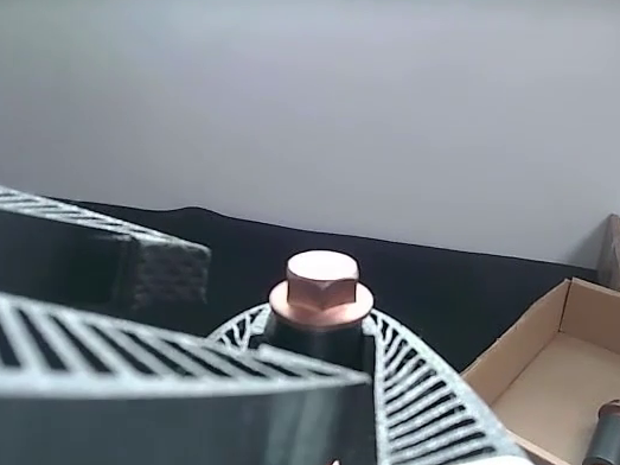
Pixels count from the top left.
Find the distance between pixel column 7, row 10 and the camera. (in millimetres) The camera is 498 mm from pixel column 7, row 10.
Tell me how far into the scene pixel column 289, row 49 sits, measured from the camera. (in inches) 17.1 in or so.
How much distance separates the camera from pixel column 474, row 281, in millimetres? Approximately 433 mm.
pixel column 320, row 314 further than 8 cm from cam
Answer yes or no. yes
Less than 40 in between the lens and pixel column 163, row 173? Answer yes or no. yes
